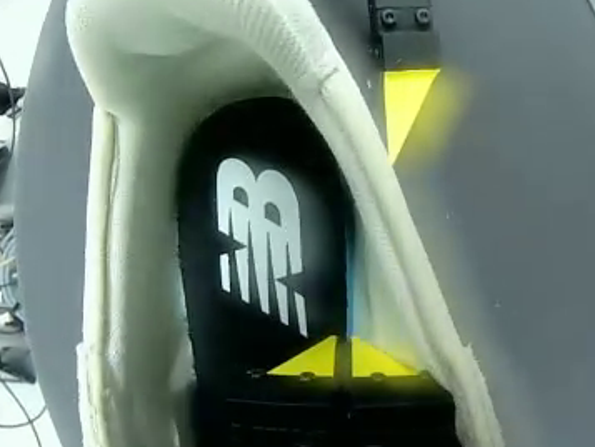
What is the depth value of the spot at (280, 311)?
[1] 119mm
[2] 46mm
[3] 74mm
1
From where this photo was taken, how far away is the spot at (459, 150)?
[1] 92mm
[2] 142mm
2
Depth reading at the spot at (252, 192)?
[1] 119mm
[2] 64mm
1
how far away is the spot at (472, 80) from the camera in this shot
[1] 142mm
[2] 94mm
1
